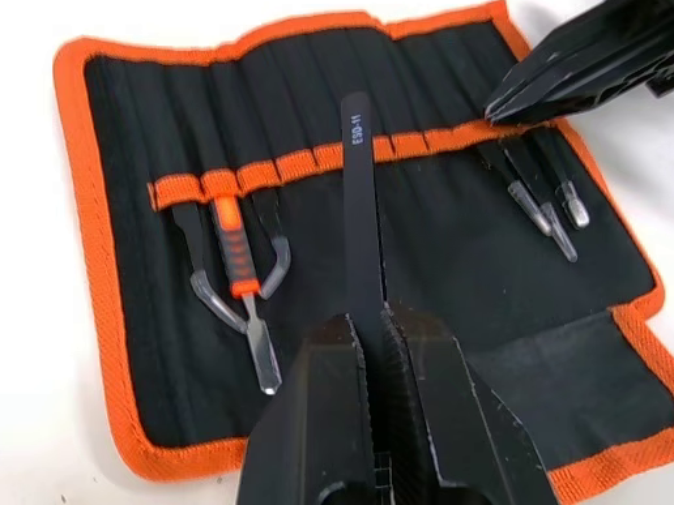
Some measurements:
Length of the straight line joining the slim black tweezer @ [358, 197] and the open tool roll @ [429, 243]? No need to be exact. They're about 3 inches apart.
Given the open tool roll @ [429, 243] and the slim black tweezer @ [358, 197], return the one closer to the camera. The slim black tweezer, it seems.
Could you estimate how far the point at [456, 450] is from the camera? No need to be exact. 2 inches.
Pick the nearer of the point at [278, 136] and the point at [268, 333]. The point at [268, 333] is the nearer one.
